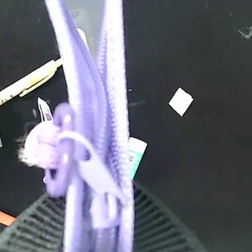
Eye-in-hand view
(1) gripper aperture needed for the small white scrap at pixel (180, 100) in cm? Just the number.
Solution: 2.2
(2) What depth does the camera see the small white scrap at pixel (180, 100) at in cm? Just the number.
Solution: 31.1
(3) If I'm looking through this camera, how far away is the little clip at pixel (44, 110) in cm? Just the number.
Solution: 29.1
